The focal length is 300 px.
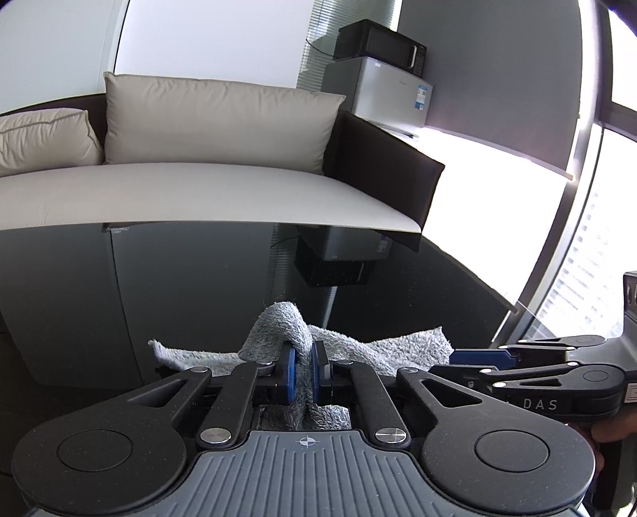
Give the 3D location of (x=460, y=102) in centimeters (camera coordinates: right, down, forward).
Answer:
(79.7, -92.2, 119.4)

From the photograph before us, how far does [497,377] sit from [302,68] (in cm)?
199.5

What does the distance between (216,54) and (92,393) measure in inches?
58.17

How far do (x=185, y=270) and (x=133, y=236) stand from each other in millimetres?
124

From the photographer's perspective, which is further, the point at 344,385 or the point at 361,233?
the point at 361,233

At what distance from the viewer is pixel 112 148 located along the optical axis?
90.2 centimetres

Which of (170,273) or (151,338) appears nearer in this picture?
(151,338)

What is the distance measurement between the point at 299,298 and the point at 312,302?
0.014 m

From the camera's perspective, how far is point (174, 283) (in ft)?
0.956

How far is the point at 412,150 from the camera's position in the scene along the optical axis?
2.824ft

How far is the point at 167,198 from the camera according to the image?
1.943 feet

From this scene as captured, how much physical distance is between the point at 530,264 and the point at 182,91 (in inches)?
61.25

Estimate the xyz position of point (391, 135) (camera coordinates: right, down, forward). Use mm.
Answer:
(304, -520, 956)

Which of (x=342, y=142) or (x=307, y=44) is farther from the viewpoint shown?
(x=307, y=44)

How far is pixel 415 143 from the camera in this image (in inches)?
59.07

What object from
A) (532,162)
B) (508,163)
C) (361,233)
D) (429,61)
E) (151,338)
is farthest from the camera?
(429,61)

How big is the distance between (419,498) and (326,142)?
4.377 feet

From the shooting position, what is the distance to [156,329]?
23.1cm

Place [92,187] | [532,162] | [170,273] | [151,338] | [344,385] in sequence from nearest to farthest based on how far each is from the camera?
[344,385] < [151,338] < [170,273] < [92,187] < [532,162]

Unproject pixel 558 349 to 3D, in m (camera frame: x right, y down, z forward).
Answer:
(0.183, 0.051, 0.154)

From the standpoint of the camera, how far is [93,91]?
2.986 feet

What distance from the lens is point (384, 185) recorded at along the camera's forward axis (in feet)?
3.287

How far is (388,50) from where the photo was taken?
125.7 centimetres
